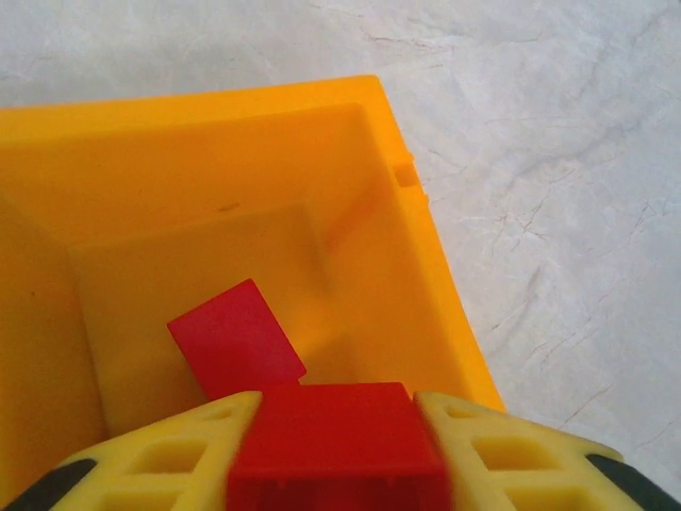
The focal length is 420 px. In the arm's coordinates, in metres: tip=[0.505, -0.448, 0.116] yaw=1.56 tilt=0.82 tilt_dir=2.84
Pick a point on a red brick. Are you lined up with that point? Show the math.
Red brick: at (335, 437)
Going straight down, the gripper lands at: (337, 415)
Gap right in the image ≈ -0.007 m
Gap up in the image ≈ -0.003 m
Image right, in the arm's axes = (cos(yaw), sin(yaw)) = (cos(1.56), sin(1.56)) = (0.011, 1.000)
Image up, in the arm's axes = (-sin(yaw), cos(yaw)) = (-1.000, 0.011)
Move = gap right × image right + gap up × image up = -0.007 × (0.011, 1.000) + (-0.003) × (-1.000, 0.011) = (0.003, -0.007) m
Goal = tip + move = (0.505, -0.448) + (0.003, -0.007) = (0.508, -0.455) m
Length of the move = √(0.003² + (-0.007)²) = 0.008 m
Lined up (within 0.02 m)? 0.008 < 0.02, so yes
